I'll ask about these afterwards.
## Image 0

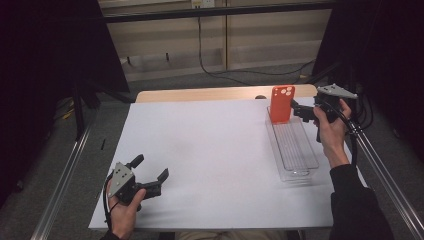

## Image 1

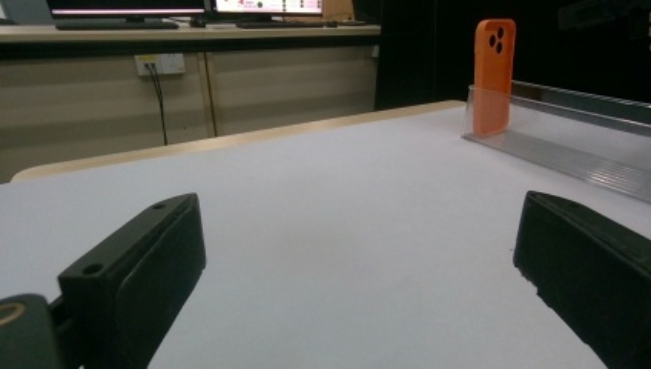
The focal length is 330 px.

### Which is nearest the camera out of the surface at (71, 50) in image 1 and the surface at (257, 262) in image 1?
The surface at (257, 262) in image 1.

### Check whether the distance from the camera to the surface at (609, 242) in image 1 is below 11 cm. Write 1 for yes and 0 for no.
1

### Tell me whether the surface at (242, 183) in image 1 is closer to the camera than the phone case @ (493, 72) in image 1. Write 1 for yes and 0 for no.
1

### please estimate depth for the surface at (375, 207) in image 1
30.9 cm.

